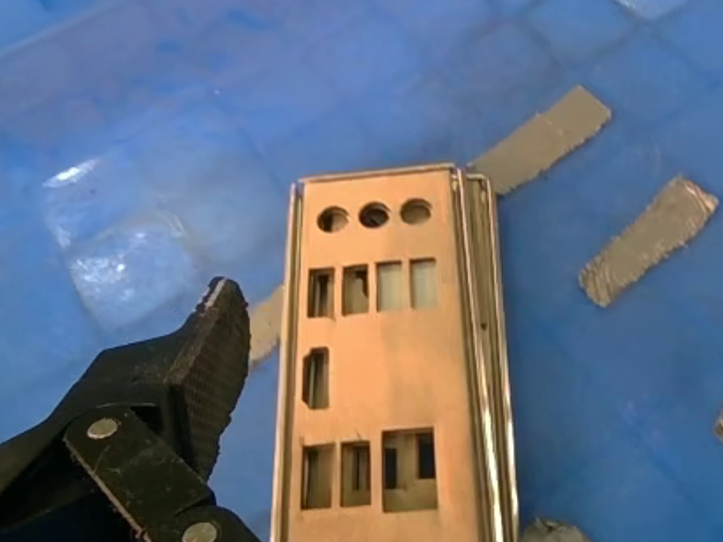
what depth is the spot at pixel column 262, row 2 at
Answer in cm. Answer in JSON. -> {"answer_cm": 29.1}
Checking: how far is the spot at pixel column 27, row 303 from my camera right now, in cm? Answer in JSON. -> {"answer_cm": 23.8}
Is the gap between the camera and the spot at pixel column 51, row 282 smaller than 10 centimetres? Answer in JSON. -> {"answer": false}
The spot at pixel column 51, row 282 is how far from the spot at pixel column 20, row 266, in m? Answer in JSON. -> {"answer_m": 0.013}
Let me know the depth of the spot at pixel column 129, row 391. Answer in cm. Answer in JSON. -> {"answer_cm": 12.2}
